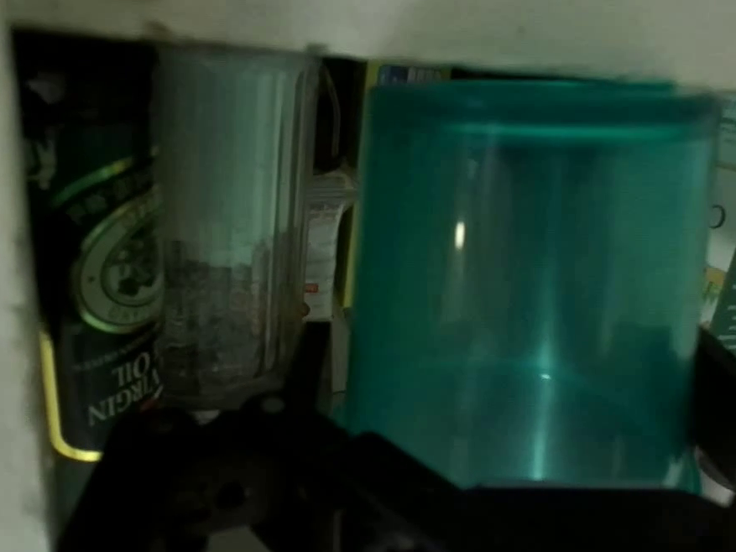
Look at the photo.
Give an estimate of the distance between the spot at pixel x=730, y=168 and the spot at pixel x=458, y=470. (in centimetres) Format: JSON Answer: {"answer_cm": 16.7}
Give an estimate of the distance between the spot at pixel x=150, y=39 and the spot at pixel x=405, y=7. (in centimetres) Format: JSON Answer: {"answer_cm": 3.8}
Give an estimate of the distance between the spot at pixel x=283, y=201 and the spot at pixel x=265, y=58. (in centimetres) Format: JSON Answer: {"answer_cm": 4.7}
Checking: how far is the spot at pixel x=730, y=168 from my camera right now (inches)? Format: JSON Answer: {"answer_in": 8.7}
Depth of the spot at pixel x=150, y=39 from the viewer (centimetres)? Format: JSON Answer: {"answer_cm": 8.3}
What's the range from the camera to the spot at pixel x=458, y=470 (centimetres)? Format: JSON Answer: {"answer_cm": 12.7}
